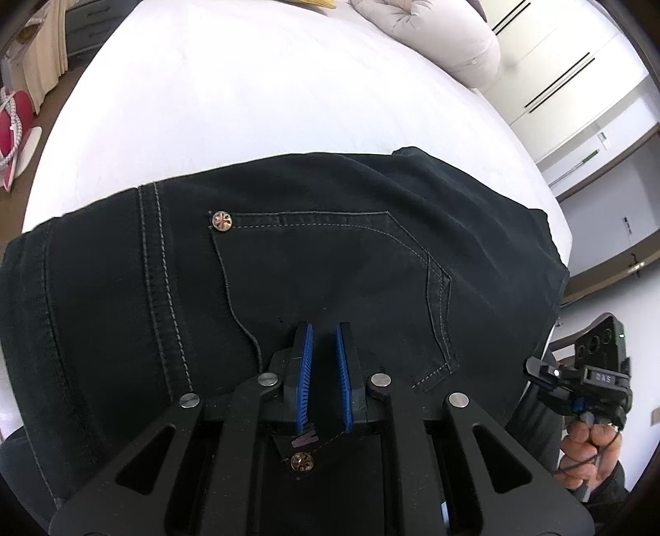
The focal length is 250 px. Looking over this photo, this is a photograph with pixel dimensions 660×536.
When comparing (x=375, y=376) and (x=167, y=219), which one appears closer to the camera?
(x=375, y=376)

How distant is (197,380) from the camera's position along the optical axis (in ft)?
0.329

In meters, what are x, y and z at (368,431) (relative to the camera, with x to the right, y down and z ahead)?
(0.014, 0.052, 0.068)

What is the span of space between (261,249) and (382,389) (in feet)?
0.312

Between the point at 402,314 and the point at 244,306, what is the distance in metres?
0.095

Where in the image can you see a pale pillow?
(446, 37)

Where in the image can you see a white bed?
[256, 103]

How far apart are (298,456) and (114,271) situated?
0.436 feet

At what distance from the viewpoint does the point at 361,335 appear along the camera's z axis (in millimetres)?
139

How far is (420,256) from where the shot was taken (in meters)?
0.176

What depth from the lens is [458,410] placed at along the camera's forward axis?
0.063 m

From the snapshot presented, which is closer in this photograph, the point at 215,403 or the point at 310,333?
the point at 215,403

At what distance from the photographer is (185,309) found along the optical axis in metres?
0.110

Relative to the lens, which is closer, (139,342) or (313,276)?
(139,342)

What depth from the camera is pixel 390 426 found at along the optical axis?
0.060 meters

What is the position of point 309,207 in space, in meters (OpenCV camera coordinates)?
(-0.009, -0.037, 0.157)

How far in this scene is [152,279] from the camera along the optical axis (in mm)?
106

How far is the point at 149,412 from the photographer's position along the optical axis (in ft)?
0.277

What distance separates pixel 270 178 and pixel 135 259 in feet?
0.306
